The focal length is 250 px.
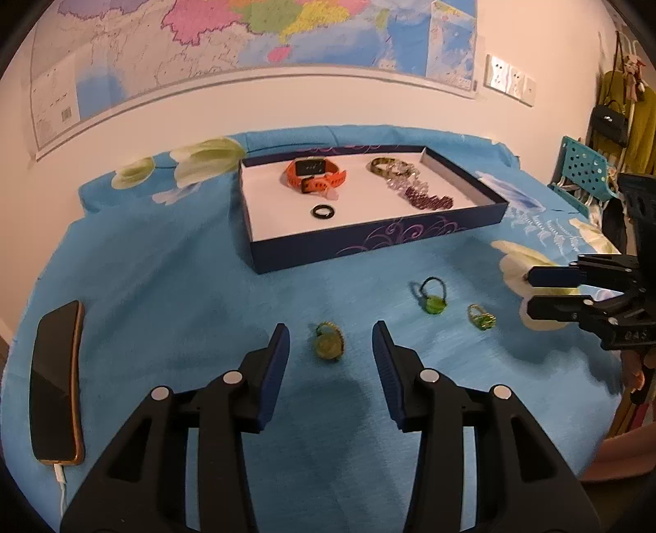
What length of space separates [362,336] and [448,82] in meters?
0.525

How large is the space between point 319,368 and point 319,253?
0.299 ft

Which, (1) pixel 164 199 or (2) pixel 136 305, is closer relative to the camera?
(2) pixel 136 305

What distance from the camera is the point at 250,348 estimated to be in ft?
0.471

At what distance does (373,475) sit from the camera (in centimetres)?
9.1

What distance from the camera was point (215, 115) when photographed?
31.5 centimetres

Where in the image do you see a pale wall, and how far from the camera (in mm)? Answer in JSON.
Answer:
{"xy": [287, 107], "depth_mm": 346}

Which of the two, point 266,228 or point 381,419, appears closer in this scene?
point 381,419

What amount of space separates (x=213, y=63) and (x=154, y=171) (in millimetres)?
193

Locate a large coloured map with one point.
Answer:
[262,37]

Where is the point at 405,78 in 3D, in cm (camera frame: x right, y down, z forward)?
(13.9, -34.4, 35.6)

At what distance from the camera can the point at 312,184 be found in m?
0.274

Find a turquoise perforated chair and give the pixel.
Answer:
[582,167]

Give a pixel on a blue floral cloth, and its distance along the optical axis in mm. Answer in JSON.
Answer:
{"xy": [172, 279], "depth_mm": 177}

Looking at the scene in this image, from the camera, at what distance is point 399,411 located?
0.068 meters

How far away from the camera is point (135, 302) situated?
156mm

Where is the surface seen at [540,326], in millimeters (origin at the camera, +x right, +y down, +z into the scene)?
(180, 53, 155)

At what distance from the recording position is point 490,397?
0.202 feet

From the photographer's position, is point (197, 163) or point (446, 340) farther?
point (197, 163)

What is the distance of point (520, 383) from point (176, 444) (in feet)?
0.632

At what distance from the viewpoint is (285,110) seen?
1.143 feet
